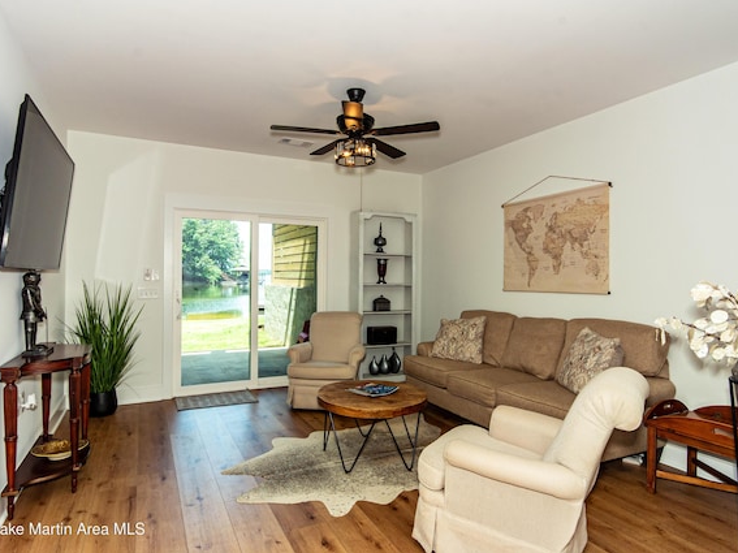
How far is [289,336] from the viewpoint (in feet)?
18.8

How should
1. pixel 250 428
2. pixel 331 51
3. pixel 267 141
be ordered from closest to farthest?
pixel 331 51 < pixel 250 428 < pixel 267 141

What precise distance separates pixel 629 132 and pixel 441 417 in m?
2.88

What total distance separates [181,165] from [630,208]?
13.9 feet

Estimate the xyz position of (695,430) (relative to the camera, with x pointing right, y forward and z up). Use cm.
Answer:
(187, 279, -88)

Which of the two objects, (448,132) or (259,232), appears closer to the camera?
(448,132)

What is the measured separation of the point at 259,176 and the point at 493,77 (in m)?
3.00

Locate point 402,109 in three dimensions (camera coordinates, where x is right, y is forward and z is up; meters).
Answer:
(0.27, 3.90, 1.36)

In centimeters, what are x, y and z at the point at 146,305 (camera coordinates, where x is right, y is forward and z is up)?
(-230, 485, -30)

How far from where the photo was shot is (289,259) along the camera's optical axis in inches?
225

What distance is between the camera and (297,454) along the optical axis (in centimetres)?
347

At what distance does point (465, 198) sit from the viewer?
18.1 ft

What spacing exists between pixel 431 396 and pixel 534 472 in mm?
2534

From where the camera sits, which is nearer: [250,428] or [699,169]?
[699,169]

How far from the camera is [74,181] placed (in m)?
4.53

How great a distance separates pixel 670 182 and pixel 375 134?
84.0 inches

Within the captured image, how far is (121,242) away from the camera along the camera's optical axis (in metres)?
4.74

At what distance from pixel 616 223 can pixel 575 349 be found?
42.1 inches

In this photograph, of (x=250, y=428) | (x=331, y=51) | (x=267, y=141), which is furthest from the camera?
(x=267, y=141)

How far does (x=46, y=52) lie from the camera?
2.87m

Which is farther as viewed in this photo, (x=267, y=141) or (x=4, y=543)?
(x=267, y=141)

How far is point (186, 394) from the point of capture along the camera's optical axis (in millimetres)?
5078

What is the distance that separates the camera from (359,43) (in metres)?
2.79
